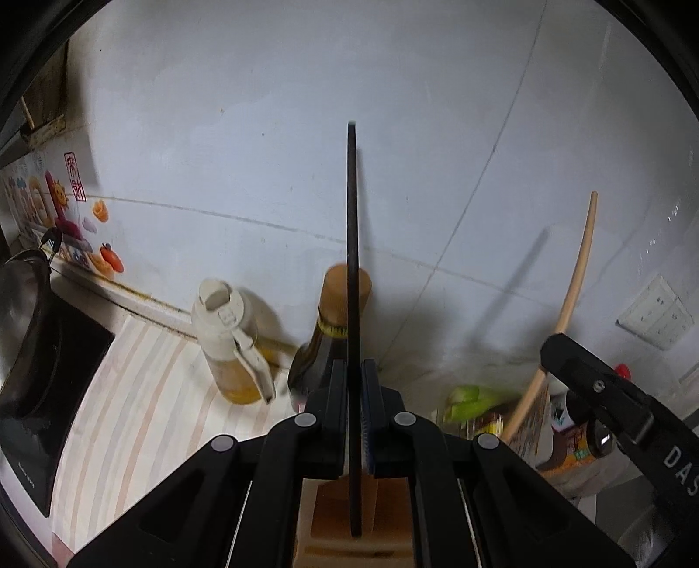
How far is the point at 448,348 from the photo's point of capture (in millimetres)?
287

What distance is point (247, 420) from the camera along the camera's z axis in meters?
0.310

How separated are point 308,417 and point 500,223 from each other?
0.597 feet

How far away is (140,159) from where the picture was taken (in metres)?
0.170

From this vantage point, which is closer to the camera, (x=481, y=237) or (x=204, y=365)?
(x=481, y=237)

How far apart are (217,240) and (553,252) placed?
306mm

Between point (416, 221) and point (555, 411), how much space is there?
0.347 metres

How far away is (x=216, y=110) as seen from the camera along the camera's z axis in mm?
140

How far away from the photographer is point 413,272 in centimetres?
22.4

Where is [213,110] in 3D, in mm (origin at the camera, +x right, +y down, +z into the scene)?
(-99, -135, 140)

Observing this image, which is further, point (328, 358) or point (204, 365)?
point (204, 365)

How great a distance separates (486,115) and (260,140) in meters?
0.151

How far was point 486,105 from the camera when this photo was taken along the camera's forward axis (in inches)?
4.52

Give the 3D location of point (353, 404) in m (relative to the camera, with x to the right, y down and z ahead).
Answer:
(0.001, 0.049, 0.116)

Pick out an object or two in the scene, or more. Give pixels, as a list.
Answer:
- thin black chopstick (352, 245)

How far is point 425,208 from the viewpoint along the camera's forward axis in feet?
0.585

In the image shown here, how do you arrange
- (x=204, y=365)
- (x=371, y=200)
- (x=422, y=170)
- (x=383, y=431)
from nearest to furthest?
1. (x=383, y=431)
2. (x=422, y=170)
3. (x=371, y=200)
4. (x=204, y=365)

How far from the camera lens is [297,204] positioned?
0.636 feet
